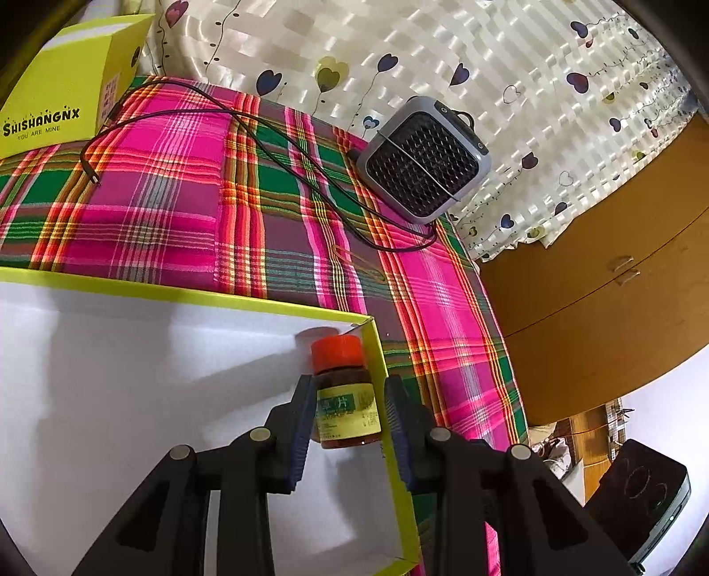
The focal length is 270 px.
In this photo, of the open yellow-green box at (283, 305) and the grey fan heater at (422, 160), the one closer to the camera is the open yellow-green box.
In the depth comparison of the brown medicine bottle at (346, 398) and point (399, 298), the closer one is the brown medicine bottle at (346, 398).
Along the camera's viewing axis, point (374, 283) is 22.5 cm out.
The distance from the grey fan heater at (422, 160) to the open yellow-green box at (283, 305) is 22.7 cm.
